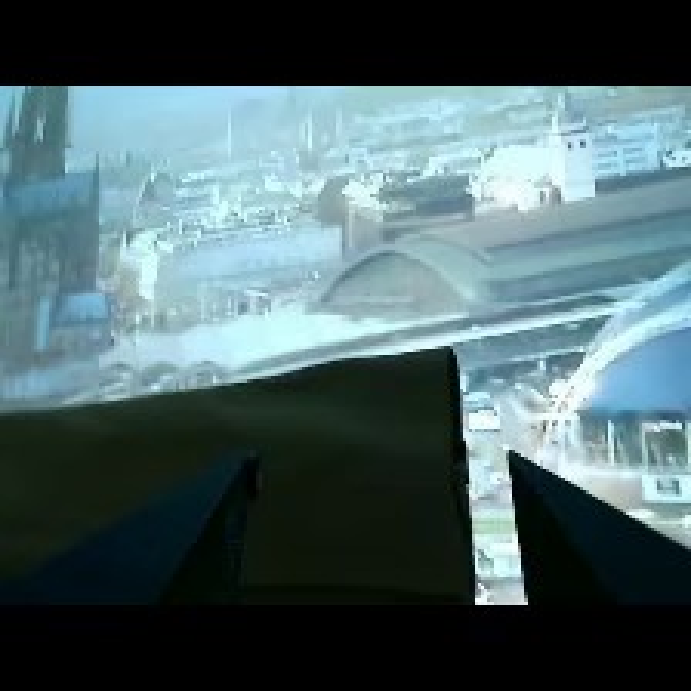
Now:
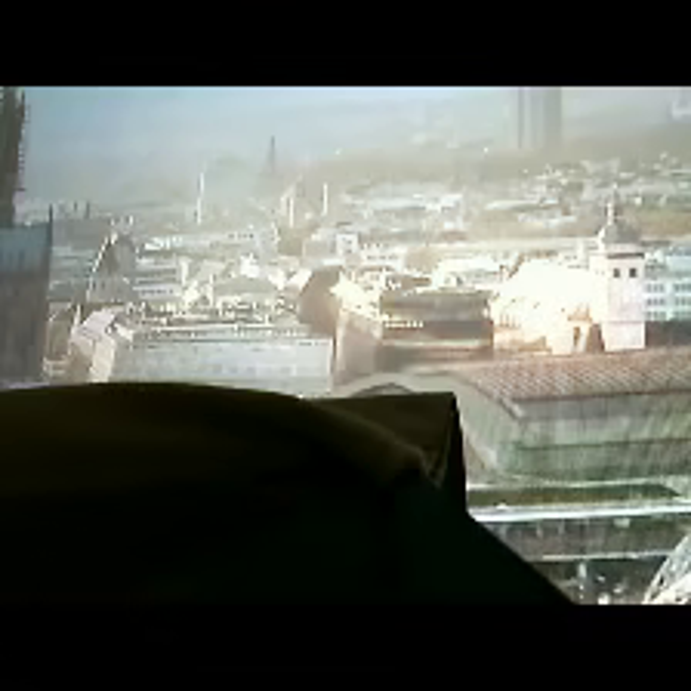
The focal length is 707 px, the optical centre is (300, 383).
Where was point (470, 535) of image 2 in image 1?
on the gripper
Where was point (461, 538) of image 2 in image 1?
on the gripper
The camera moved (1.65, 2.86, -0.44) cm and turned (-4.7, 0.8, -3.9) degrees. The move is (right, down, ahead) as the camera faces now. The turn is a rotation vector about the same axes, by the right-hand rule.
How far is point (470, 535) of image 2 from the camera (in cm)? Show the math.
Same point in image 1: it moves with the camera, so can't triangulate
Depth by eye ≈ 11.8 cm
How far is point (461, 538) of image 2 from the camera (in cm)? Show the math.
Same point in image 1: it moves with the camera, so can't triangulate
Depth by eye ≈ 11.7 cm
